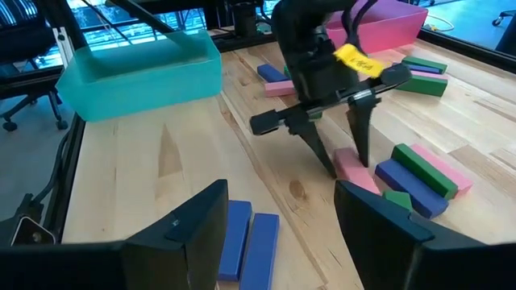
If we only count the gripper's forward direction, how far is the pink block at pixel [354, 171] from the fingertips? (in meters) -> 0.170 m
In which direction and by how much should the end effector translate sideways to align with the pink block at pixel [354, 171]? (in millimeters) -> 91 mm right
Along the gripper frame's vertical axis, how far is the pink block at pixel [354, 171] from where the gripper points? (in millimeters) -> 75 mm down
